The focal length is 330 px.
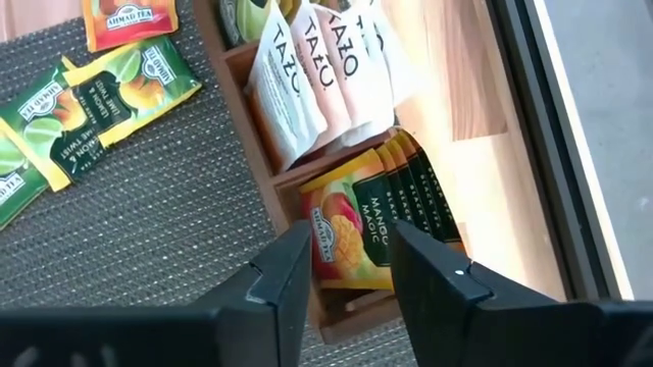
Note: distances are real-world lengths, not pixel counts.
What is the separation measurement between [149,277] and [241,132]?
0.119 m

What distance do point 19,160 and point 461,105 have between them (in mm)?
304

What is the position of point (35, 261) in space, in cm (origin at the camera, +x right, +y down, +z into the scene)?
(-19.1, 5.3, 21.7)

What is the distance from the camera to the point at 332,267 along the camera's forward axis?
177 mm

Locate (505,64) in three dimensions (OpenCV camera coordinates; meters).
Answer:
(0.129, -0.083, 0.233)

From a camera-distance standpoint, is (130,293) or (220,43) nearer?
(220,43)

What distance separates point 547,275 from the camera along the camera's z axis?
21.4cm

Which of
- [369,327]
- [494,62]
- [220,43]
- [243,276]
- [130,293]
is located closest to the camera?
[243,276]

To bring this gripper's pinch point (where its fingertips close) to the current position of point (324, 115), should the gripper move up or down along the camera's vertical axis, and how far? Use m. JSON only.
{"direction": "up", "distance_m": 0.050}

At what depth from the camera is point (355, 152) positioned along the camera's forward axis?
0.173 meters

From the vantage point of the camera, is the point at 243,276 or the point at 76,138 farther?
the point at 76,138

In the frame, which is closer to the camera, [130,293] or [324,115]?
[324,115]

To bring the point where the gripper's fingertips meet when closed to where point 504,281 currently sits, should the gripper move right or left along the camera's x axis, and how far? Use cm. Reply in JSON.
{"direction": "right", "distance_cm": 2.6}

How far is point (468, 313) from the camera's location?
61 mm

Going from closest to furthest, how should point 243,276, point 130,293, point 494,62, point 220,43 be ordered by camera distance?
point 243,276
point 220,43
point 130,293
point 494,62

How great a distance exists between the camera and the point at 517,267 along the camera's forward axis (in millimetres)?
215

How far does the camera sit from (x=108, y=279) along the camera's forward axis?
21.5 cm

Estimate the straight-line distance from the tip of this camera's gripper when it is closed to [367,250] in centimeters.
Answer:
5.8

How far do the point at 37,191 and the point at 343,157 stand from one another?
0.209 metres

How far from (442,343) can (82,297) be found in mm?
235

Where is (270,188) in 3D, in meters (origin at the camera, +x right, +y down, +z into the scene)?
(-0.028, 0.003, 0.174)

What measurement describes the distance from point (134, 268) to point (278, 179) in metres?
0.123

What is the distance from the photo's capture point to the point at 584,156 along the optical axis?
21.4 cm

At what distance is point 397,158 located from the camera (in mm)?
147

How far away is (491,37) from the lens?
0.779 feet

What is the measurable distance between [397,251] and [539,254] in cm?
17.2

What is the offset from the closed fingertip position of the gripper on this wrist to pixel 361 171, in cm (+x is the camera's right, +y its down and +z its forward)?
(0.8, -2.3, 5.3)
